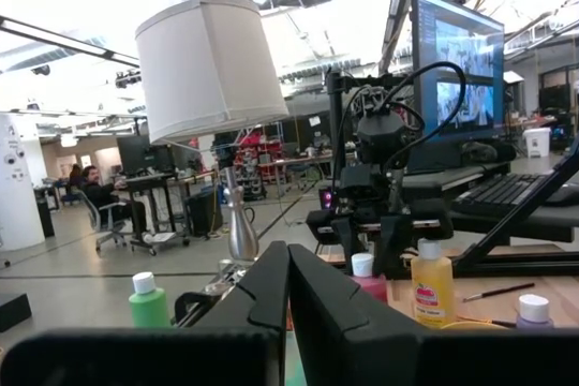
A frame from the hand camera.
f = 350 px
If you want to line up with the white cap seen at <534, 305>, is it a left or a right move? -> I'd say right.
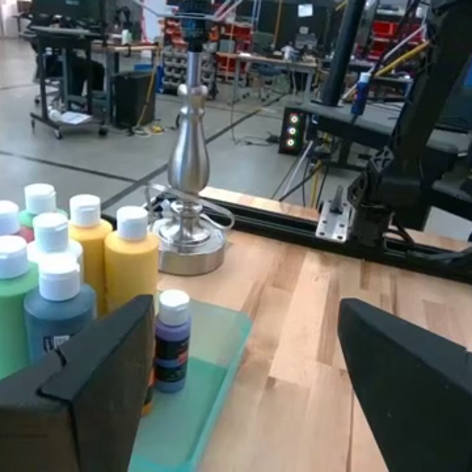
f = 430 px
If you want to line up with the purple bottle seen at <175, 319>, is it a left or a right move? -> I'd say left.
